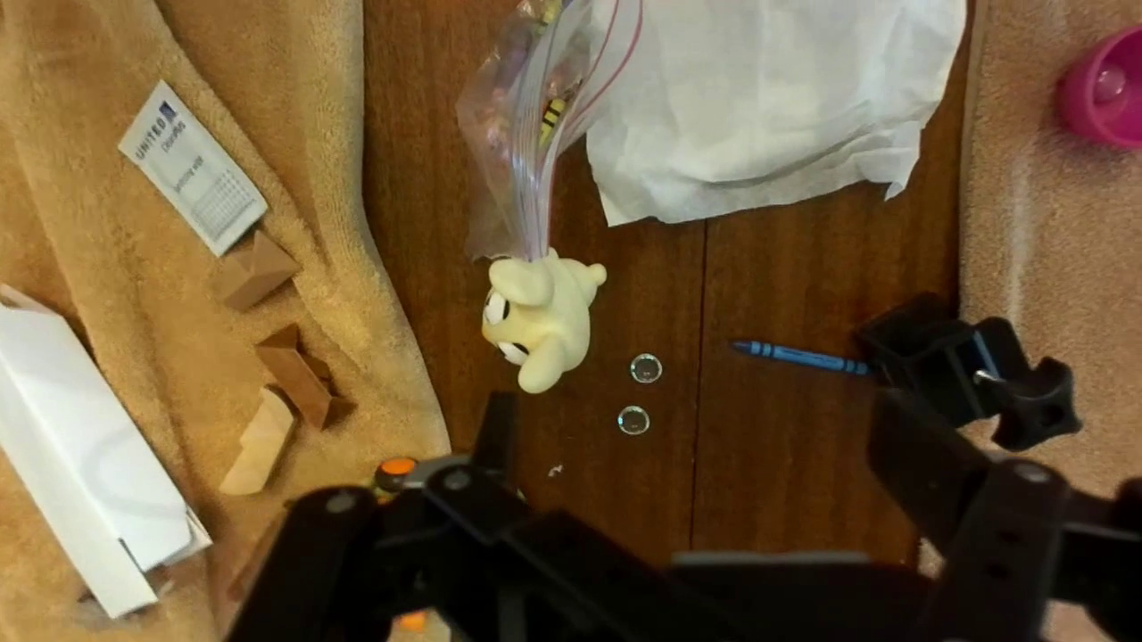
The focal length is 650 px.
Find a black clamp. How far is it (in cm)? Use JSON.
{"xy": [955, 366], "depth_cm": 32.5}
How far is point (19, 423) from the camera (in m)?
0.34
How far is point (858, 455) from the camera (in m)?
0.41
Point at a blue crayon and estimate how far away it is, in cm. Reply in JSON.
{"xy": [798, 357], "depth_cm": 39.2}
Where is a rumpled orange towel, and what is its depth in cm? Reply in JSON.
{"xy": [311, 107], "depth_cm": 34.5}
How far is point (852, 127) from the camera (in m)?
0.35
